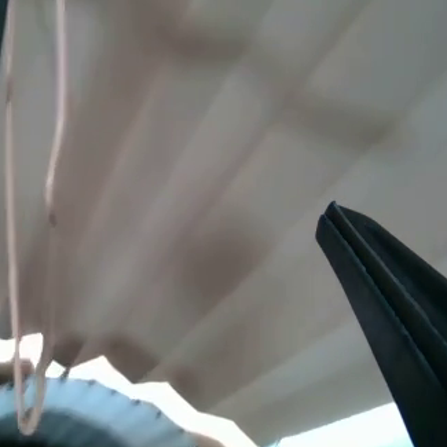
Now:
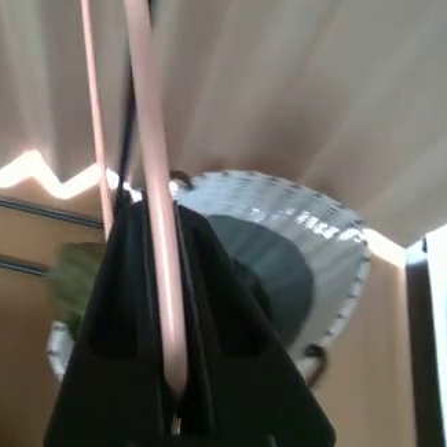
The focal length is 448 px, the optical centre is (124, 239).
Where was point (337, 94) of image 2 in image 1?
[202, 300]
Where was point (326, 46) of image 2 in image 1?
[195, 257]
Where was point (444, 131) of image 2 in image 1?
[295, 354]
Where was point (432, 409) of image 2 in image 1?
out of view
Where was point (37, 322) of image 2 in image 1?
out of view
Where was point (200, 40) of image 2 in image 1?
[75, 226]
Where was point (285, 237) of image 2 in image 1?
[131, 443]
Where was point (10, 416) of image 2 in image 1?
out of view
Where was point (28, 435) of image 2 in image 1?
out of view
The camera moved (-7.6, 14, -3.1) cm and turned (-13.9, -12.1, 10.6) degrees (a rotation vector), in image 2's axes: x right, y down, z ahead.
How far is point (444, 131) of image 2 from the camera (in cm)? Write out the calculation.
Match in image 1: (295, 354)
Lens distortion: too large to triangulate
Depth ≈ 80.6 cm
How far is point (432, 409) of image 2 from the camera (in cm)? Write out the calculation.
Match in image 1: out of view, so can't triangulate
Depth ≈ 98.7 cm
